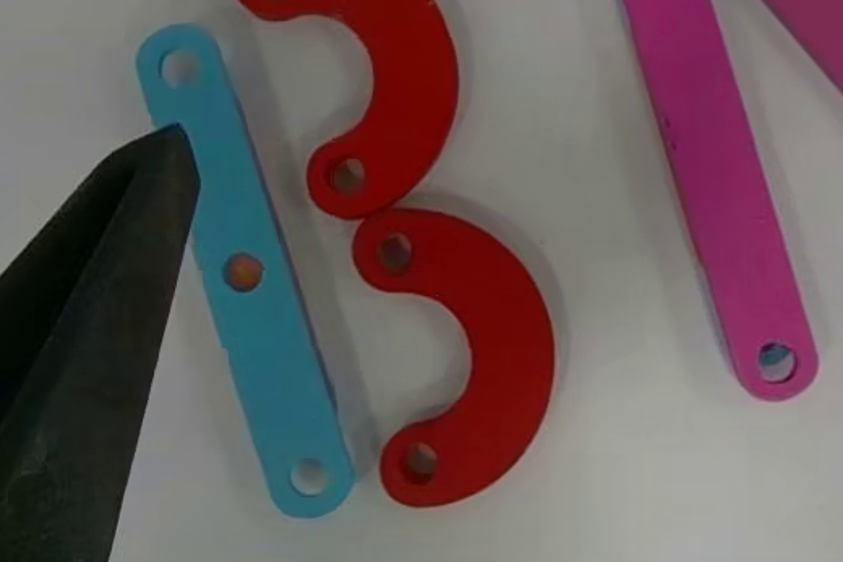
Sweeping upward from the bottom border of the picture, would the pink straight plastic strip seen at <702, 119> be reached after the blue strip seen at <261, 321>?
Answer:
yes
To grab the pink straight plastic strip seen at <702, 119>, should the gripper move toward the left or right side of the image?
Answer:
right
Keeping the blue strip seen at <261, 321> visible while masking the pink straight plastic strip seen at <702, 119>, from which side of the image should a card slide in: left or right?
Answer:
right
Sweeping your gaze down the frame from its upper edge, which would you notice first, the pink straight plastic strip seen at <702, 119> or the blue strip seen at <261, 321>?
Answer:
the pink straight plastic strip
